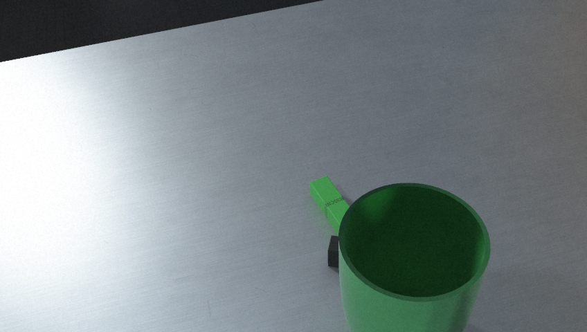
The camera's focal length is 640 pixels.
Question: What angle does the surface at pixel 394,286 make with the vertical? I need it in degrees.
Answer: 13

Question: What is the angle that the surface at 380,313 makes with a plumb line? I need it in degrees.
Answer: 1

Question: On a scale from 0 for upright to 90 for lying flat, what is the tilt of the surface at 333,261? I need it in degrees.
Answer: 0

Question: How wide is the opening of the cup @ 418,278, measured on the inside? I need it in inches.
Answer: 3.5

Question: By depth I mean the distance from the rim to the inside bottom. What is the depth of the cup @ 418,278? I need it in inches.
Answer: 4.5

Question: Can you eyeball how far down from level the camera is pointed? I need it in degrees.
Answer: 45

